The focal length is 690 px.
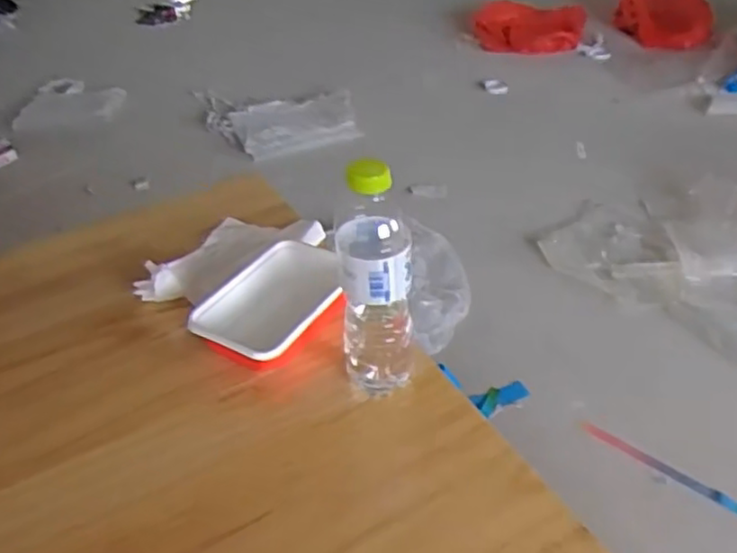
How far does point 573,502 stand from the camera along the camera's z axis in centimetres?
108.0

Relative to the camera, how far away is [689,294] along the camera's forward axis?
1.393 m

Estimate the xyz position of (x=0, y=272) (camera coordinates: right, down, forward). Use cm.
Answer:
(-43.4, -0.5, 81.2)

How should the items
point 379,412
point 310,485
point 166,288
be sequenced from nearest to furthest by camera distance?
point 310,485 → point 379,412 → point 166,288

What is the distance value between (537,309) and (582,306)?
9.5 cm

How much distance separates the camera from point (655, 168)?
180.5cm

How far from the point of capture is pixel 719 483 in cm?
110.5

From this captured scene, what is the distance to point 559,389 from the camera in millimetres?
1292

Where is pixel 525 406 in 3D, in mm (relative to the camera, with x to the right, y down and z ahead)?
(285, 235, 1239)

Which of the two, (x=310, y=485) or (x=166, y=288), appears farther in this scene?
(x=166, y=288)

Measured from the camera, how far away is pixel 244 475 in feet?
1.898

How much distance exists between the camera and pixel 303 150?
2009mm

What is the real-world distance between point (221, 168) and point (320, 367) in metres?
1.415

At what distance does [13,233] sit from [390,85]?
1.278 m

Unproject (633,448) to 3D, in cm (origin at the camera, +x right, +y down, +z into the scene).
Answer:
(45.1, 29.1, 116.0)

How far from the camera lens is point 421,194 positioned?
1.776 metres

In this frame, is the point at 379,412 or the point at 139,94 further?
the point at 139,94

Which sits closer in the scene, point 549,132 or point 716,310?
point 716,310

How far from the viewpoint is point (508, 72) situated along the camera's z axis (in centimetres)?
228.5

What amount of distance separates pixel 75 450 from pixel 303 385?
0.709 ft

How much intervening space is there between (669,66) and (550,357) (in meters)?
1.407

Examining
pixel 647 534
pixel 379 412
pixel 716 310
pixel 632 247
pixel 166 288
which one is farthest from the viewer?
pixel 632 247

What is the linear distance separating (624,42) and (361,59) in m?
0.932
